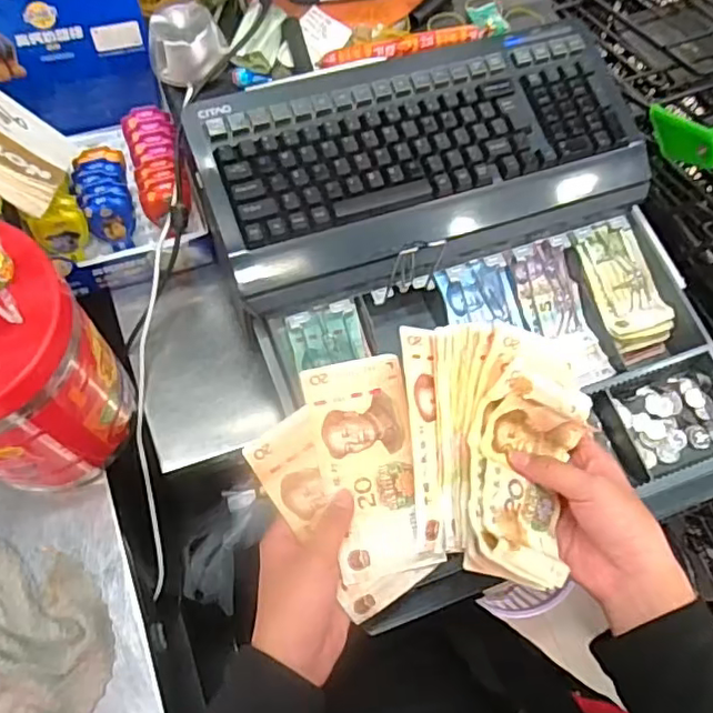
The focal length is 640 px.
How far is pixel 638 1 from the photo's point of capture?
881 mm

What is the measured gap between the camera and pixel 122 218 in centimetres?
59.9

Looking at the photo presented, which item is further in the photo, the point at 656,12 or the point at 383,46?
the point at 656,12

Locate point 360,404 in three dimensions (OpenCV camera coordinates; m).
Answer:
(0.002, 0.034, 0.432)

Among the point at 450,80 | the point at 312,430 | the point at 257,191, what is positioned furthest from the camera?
the point at 450,80

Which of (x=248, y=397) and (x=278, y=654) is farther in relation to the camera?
(x=248, y=397)

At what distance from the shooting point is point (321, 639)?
0.367 metres

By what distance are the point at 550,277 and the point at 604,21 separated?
457 millimetres

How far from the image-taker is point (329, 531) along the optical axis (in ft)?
1.275

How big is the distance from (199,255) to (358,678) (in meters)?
0.425

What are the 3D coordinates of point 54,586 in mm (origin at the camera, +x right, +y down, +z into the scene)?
(-256, 196, 524)

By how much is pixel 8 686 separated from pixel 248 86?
552 mm

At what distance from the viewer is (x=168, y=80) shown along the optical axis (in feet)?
1.946

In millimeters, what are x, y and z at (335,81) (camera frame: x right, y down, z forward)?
(-19, -243, 594)

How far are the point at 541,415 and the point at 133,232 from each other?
422 millimetres

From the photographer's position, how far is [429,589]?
0.469 m

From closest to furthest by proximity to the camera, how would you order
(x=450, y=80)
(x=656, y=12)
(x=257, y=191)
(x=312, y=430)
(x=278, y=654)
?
(x=278, y=654), (x=312, y=430), (x=257, y=191), (x=450, y=80), (x=656, y=12)

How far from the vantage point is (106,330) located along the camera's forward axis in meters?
0.624

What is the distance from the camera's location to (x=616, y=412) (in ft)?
1.812

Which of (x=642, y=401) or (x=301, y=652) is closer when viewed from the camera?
(x=301, y=652)

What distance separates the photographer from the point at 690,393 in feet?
1.906

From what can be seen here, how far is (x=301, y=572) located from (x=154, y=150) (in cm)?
42.5

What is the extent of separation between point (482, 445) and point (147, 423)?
13.29 inches
